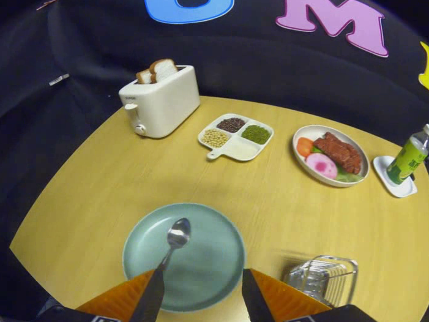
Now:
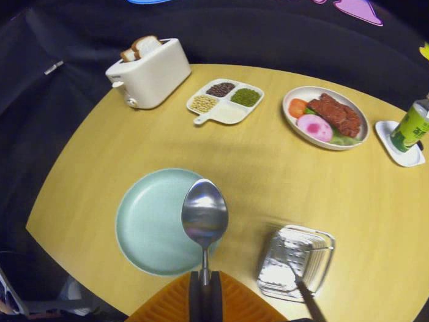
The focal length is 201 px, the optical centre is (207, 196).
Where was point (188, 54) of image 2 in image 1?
[199, 85]
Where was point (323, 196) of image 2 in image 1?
[332, 230]
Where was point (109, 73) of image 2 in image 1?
[123, 93]
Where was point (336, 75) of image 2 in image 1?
[337, 113]
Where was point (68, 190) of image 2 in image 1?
[63, 214]
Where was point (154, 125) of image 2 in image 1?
[163, 156]
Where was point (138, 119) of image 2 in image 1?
[145, 148]
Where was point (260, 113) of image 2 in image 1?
[271, 151]
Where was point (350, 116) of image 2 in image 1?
[353, 154]
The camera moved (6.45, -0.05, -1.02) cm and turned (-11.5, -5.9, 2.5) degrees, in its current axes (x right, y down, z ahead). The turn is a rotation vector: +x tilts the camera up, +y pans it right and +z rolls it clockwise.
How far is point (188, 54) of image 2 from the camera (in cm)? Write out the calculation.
In image 1: (199, 85)
Lens distortion: too large to triangulate
Depth by eye ≈ 53.4 cm
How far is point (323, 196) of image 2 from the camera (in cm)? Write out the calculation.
In image 1: (332, 230)
Lens distortion: too large to triangulate
Depth by eye ≈ 30.5 cm
